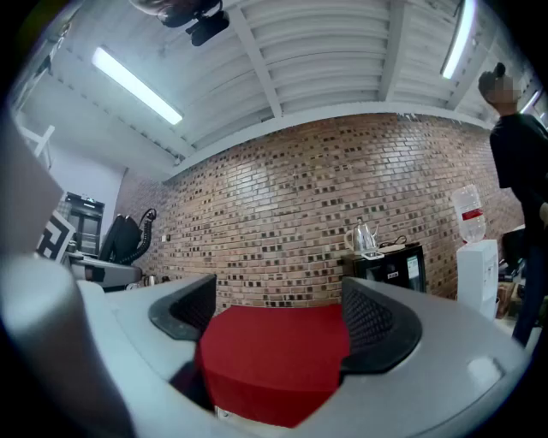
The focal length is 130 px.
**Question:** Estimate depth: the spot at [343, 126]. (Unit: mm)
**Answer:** 1103mm

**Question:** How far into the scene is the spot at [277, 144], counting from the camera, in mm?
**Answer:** 1284mm

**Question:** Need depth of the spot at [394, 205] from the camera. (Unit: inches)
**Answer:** 33in

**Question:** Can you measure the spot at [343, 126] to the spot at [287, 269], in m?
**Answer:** 1.52m

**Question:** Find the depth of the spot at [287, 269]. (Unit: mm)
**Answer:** 997mm

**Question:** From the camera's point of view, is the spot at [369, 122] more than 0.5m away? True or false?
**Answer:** True

